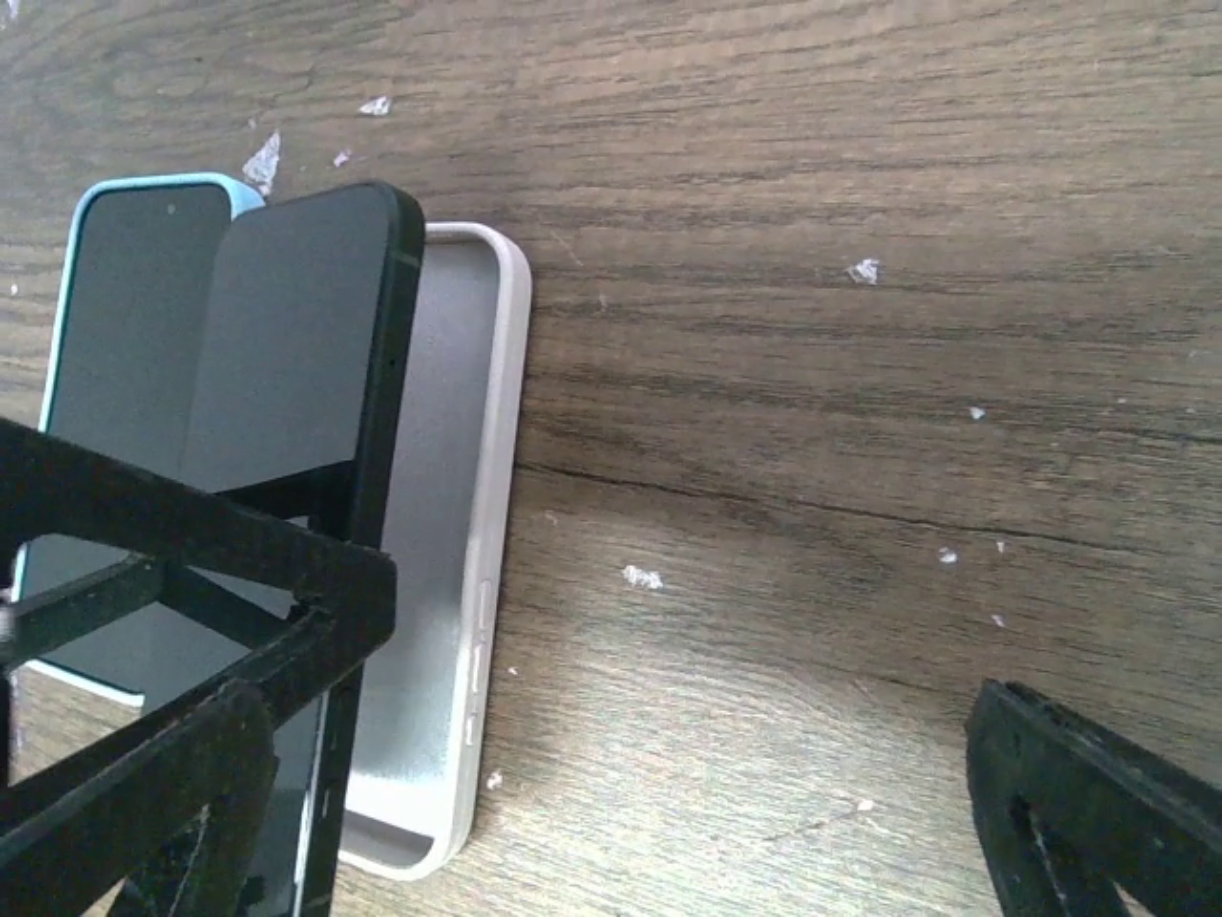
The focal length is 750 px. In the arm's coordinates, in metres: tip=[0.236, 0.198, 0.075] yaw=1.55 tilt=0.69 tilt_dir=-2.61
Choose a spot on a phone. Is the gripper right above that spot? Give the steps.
Phone: at (146, 234)
Spot straight below the gripper: (740, 664)
Error right in the image ≈ -0.172 m
Error up in the image ≈ 0.116 m
Image right, in the arm's axes = (cos(yaw), sin(yaw)) = (cos(1.55), sin(1.55)) = (0.021, 1.000)
Image up, in the arm's axes = (-sin(yaw), cos(yaw)) = (-1.000, 0.021)
Move = error right × image right + error up × image up = -0.172 × (0.021, 1.000) + 0.116 × (-1.000, 0.021) = (-0.120, -0.170) m
New position = tip + move = (0.236, 0.198) + (-0.120, -0.170) = (0.116, 0.028) m
Distance to move = √((-0.120)² + (-0.170)²) = 0.208 m
Lined up (within 0.02 m)? 0.208 ≥ 0.02, so no
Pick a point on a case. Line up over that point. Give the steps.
Case: at (413, 782)
Spot straight below the gripper: (740, 664)
Error right in the image ≈ -0.080 m
Error up in the image ≈ -0.033 m
Image right, in the arm's axes = (cos(yaw), sin(yaw)) = (cos(1.55), sin(1.55)) = (0.021, 1.000)
Image up, in the arm's axes = (-sin(yaw), cos(yaw)) = (-1.000, 0.021)
Move = error right × image right + error up × image up = -0.080 × (0.021, 1.000) + (-0.033) × (-1.000, 0.021) = (0.031, -0.081) m
New position = tip + move = (0.236, 0.198) + (0.031, -0.081) = (0.267, 0.117) m
Distance to move = √(0.031² + (-0.081)²) = 0.087 m
Lined up before the move (within 0.02 m)? 0.087 ≥ 0.02, so no
